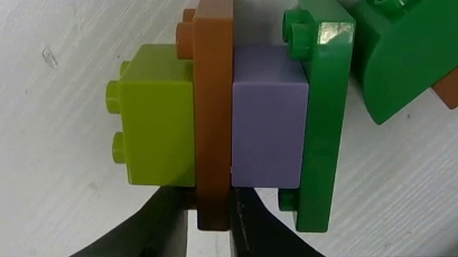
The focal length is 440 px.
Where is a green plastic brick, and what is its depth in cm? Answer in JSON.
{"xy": [318, 29], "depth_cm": 10.6}
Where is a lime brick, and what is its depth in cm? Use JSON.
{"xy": [151, 94], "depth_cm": 11.4}
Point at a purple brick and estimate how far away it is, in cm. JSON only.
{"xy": [271, 87], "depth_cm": 11.2}
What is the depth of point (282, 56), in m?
0.127
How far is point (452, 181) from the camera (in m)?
0.159
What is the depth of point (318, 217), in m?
0.129
